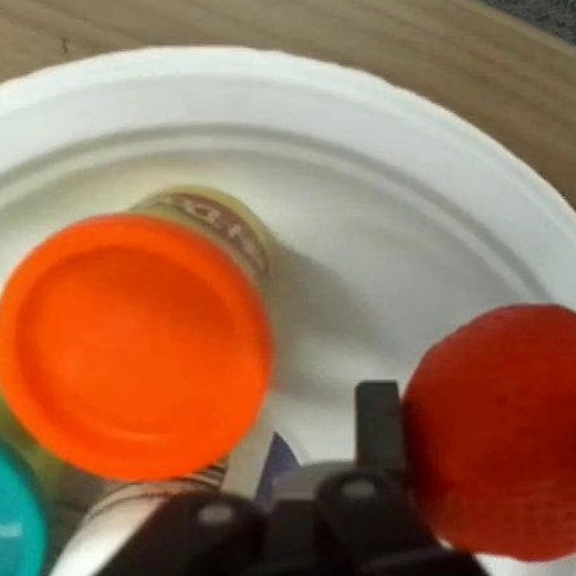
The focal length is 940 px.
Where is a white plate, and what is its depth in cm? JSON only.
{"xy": [431, 235], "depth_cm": 20.7}
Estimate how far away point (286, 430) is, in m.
0.235
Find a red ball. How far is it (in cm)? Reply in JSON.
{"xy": [527, 396], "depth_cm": 14.9}
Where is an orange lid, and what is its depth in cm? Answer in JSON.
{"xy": [133, 338], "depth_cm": 16.8}
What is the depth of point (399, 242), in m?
0.212
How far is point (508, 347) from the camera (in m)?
0.155
